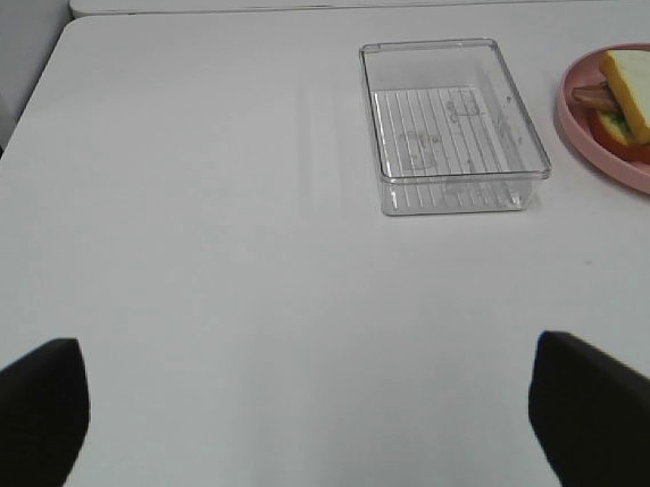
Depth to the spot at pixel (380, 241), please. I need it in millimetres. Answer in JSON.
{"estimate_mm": 456}
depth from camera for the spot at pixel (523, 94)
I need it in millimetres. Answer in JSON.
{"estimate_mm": 575}
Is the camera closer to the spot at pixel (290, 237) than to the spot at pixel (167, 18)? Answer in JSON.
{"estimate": true}
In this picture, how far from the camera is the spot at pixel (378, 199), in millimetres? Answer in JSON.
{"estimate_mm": 485}
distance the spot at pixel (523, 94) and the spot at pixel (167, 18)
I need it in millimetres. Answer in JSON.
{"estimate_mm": 417}
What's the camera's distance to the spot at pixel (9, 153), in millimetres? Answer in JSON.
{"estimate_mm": 517}
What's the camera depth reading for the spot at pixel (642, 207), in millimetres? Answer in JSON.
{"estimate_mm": 481}
